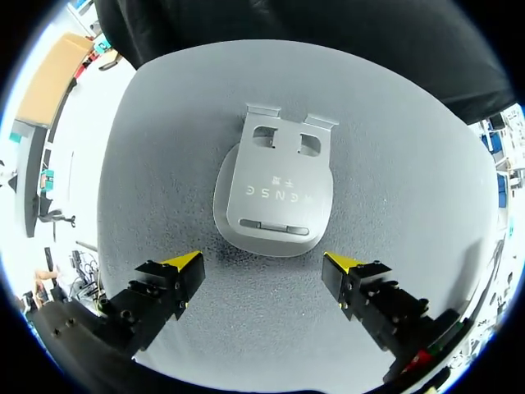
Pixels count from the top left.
Input: camera to the grey metal phone stand near (275,193) distance pls
[mm]
Output: 102
Input: What does the grey metal phone stand near (275,193) measure across? [mm]
Output: 83
